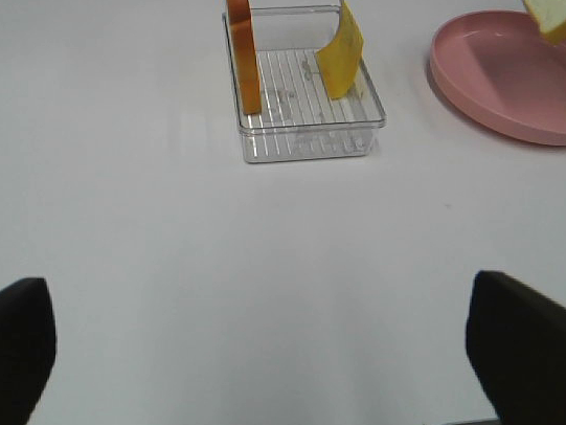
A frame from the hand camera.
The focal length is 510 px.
Q: How far is the pink plate at (515, 92) from point (355, 199) (cm)? Digits only.
A: 24
Q: Judging from the image, how far is point (244, 192) from point (559, 338) (cm)? Digits only.
A: 37
Q: what is distance of point (35, 192) to the camera
Give it in cm. Digits only.
A: 44
